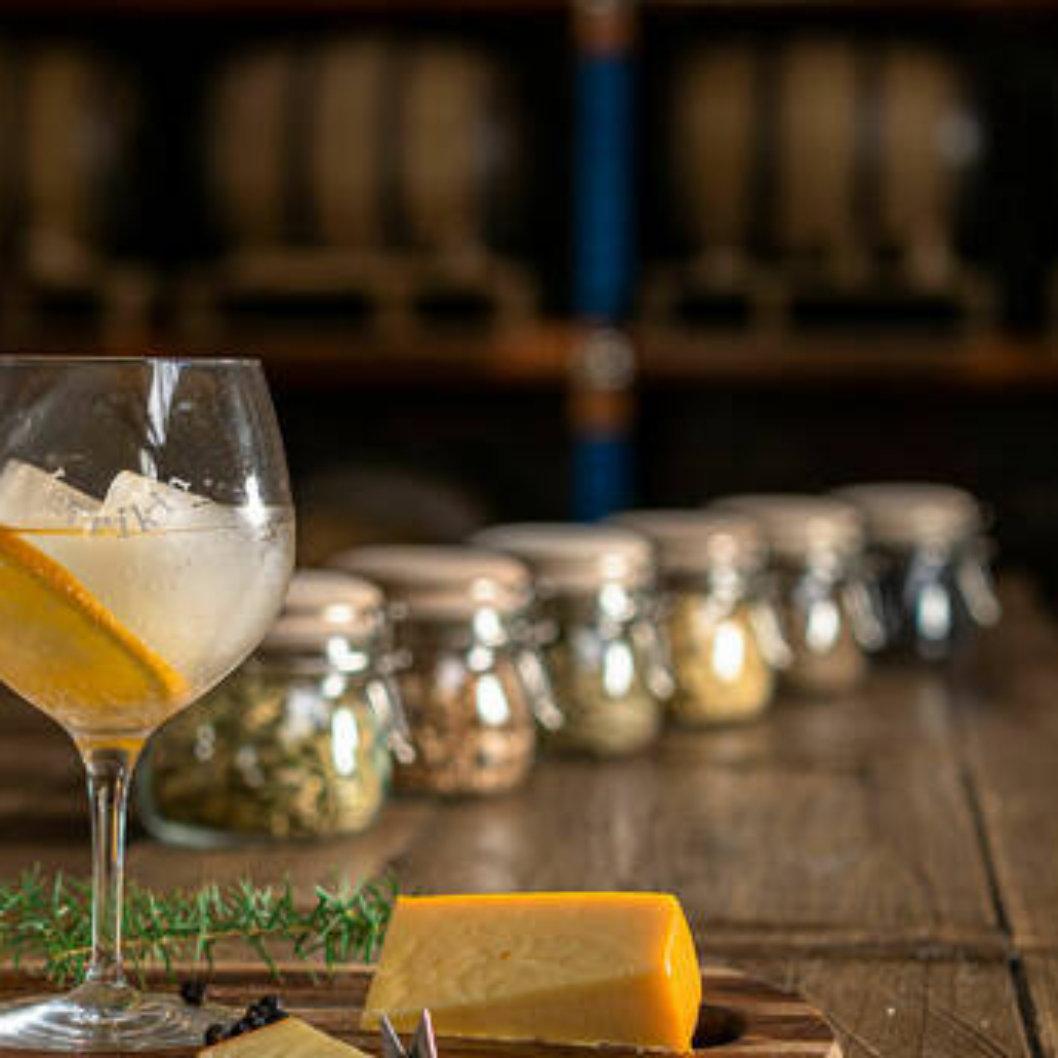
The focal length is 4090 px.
**Question:** please estimate depth for the rosemary sprig at [146, 921]
**Answer:** The depth is 1.39 m.

